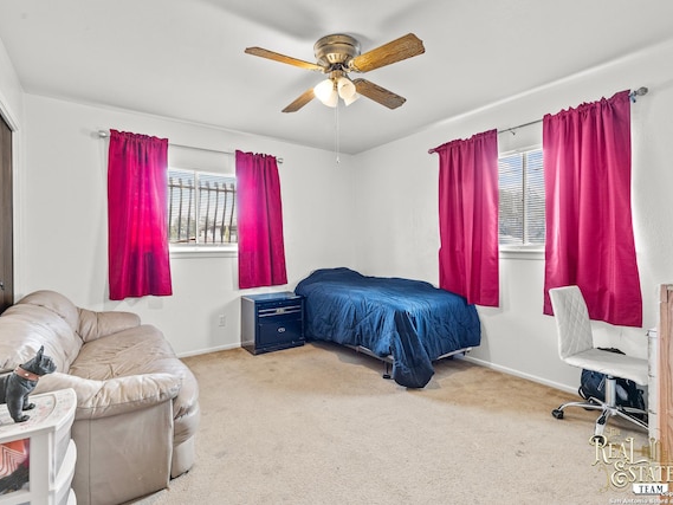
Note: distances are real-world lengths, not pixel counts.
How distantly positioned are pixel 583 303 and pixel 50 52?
4.22 m

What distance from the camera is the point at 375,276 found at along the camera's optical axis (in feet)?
16.2

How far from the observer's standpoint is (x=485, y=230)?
343 cm

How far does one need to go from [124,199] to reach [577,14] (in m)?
3.83

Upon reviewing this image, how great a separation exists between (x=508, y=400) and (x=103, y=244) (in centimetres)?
386

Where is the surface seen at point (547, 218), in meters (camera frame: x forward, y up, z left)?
(3.03, 0.29, -1.78)

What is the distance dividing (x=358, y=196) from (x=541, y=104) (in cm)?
257

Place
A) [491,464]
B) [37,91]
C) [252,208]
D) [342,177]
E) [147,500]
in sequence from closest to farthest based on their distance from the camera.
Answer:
[147,500], [491,464], [37,91], [252,208], [342,177]

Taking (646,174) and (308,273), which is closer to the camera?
(646,174)

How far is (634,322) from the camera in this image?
2.55 meters

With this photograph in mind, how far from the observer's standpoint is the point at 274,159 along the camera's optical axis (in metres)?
4.42

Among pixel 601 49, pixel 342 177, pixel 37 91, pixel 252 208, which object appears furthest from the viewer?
pixel 342 177

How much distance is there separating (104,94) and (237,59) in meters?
1.43

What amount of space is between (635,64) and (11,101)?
4.56 m

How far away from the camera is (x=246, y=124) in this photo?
3958mm

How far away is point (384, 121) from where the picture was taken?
3.88 m

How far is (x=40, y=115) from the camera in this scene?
313cm

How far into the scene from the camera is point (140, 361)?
224 centimetres

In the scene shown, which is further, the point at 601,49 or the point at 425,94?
the point at 425,94

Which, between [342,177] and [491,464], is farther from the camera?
[342,177]

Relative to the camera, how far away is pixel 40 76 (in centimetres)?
278

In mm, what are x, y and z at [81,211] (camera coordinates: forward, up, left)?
(3322, 391, 2416)

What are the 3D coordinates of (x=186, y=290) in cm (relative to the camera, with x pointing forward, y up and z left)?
(388, -42, 166)
